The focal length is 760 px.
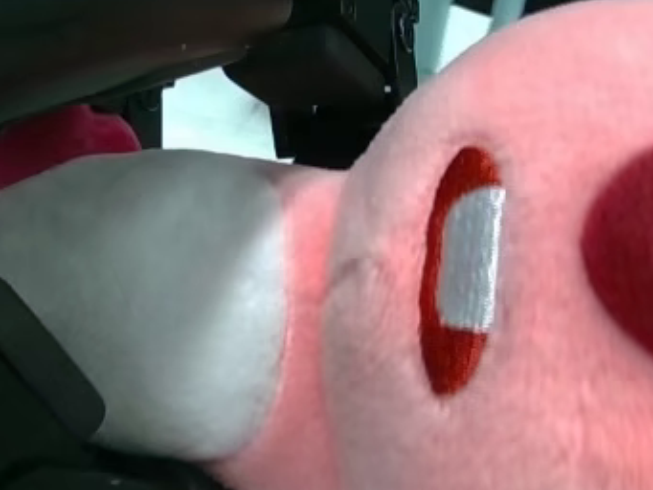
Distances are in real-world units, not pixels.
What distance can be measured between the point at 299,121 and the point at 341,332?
0.214 ft

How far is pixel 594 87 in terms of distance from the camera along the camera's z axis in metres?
0.075

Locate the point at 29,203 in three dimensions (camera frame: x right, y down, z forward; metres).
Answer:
(-0.038, -0.005, 0.097)

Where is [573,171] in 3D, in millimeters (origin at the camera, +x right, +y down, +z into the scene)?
(23, -7, 71)

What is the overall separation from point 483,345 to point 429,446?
0.036 feet

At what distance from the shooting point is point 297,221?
9.1 centimetres

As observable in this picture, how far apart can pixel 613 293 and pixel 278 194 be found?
1.66 inches

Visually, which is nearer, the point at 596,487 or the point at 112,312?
the point at 596,487

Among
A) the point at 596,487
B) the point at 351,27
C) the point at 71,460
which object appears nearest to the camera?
the point at 596,487

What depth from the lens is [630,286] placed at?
0.065 meters

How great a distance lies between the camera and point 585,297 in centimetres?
6.8

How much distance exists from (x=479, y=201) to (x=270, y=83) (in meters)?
0.060

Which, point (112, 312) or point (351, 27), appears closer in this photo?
point (112, 312)

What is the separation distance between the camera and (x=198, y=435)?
0.089m

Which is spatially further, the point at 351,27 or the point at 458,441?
the point at 351,27

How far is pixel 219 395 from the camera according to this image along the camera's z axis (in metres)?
0.087

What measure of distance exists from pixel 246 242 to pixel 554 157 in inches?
1.43

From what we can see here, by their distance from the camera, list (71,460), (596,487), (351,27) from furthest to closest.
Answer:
(351,27) > (71,460) > (596,487)

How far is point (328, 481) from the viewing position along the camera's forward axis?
8.5 centimetres

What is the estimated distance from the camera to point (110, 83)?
0.249 ft

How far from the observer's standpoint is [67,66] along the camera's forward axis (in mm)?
68

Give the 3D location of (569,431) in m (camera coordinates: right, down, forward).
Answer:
(0.021, 0.016, 0.065)
